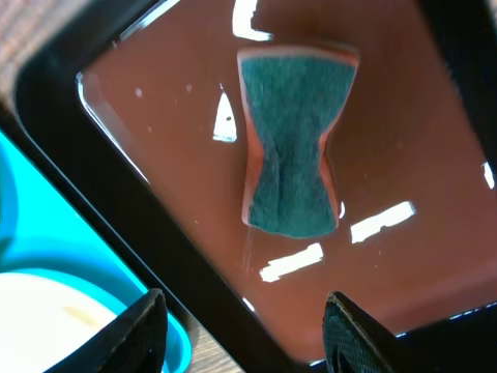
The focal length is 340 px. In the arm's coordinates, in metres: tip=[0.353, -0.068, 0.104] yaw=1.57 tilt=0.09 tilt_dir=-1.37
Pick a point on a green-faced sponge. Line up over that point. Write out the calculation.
Green-faced sponge: pixel (293, 155)
Going straight down, the gripper lands at: (258, 189)
Error right in the image ≈ 0.015 m
Error up in the image ≈ 0.017 m
Image right, in the arm's axes = (cos(yaw), sin(yaw)) = (cos(1.57), sin(1.57)) = (0.001, 1.000)
Image up, in the arm's axes = (-sin(yaw), cos(yaw)) = (-1.000, 0.001)
Move = error right · image right + error up · image up = 0.015 · (0.001, 1.000) + 0.017 · (-1.000, 0.001) = (-0.017, 0.015) m
Target = tip + move = (0.353, -0.068) + (-0.017, 0.015) = (0.336, -0.053) m
Distance to move = √((-0.017)² + 0.015²) = 0.023 m
Lined up before moving (within 0.02 m)? 0.023 ≥ 0.02, so no
